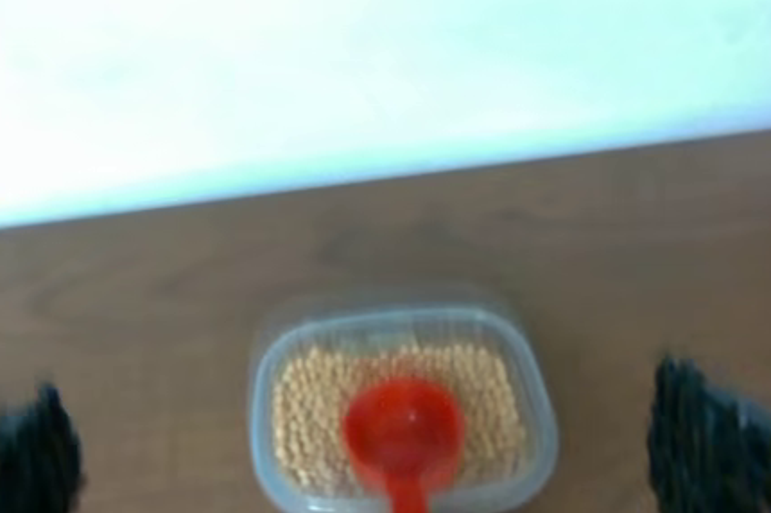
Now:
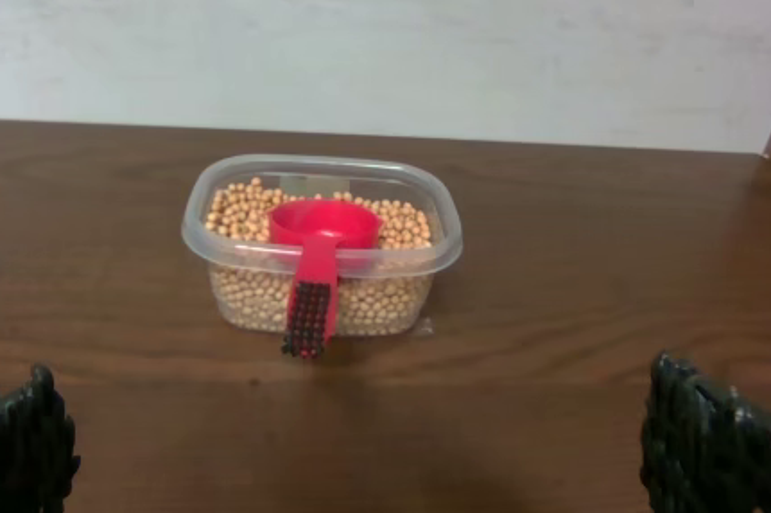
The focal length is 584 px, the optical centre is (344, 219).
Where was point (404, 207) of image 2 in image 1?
[479, 355]
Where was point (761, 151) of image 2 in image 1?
out of view
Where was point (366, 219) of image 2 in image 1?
[446, 416]
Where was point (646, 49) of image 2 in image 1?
[726, 35]
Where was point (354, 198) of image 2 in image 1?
[422, 349]
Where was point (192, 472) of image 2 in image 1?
out of view
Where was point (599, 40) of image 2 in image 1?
[670, 35]
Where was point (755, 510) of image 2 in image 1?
on the gripper
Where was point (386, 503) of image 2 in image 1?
out of view
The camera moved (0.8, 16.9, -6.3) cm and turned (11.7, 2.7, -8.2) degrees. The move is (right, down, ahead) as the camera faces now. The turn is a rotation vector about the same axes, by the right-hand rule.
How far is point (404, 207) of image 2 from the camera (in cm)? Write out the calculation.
Same point in image 1: (479, 355)
Lens distortion: small
Corrected for the turn = (479, 355) rotated by (-11.7, -2.7, 8.2) degrees = (428, 504)
Parallax in y = 504 - 207 = 297 px
Pixels from centre = 504 - 219 = 285 px
Depth = (focal length * move down - pixels from centre * move ahead) / parallax = (584 * 16.9 - 285 * (-6.3)) / 297 = (9869.6 - (-1795.5)) / 297 = 11665.1 / 297 = 39.3 cm
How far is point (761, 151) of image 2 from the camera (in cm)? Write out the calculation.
Same point in image 1: out of view, so can't triangulate
Estimated depth: about 67.0 cm
